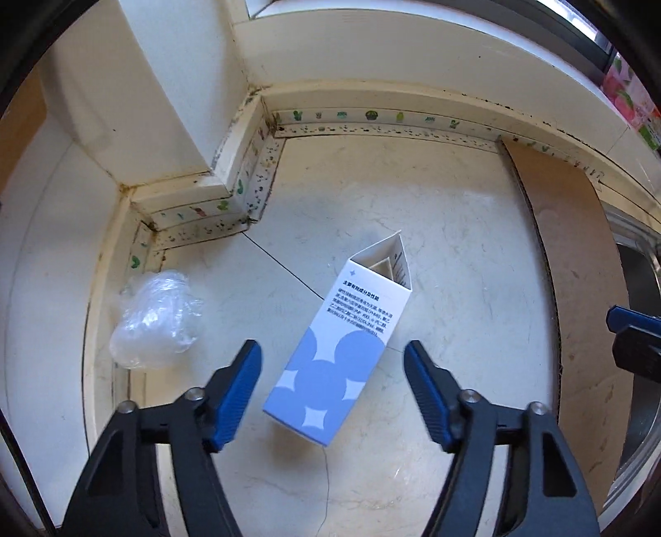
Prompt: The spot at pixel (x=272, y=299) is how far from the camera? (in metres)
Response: The spot at pixel (x=272, y=299) sits about 0.153 m away.

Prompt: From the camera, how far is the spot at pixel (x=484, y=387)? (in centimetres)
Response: It's 12.8 cm away.

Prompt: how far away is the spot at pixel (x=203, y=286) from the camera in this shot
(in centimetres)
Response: The spot at pixel (x=203, y=286) sits about 15.8 cm away.

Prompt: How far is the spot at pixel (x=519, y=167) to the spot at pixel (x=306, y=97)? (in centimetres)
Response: They're about 20.1 cm apart.

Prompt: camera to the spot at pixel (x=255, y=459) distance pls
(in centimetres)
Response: About 12.2 cm.

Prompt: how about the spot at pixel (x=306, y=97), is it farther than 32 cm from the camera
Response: No.

